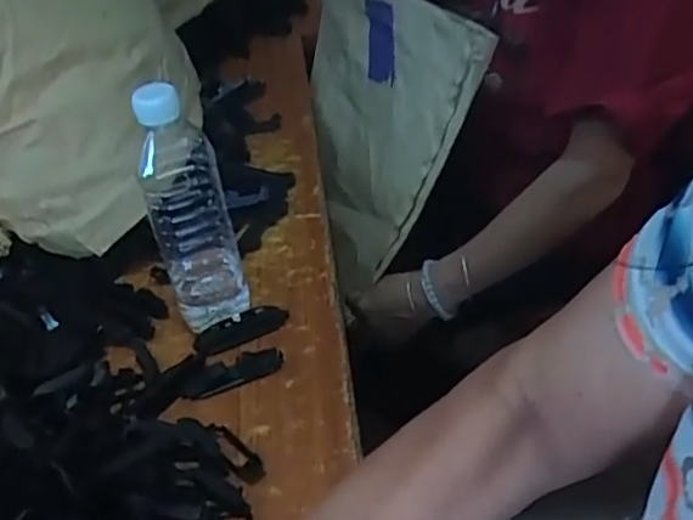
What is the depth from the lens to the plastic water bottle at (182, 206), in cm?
55.8
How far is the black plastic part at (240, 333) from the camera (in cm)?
59.3
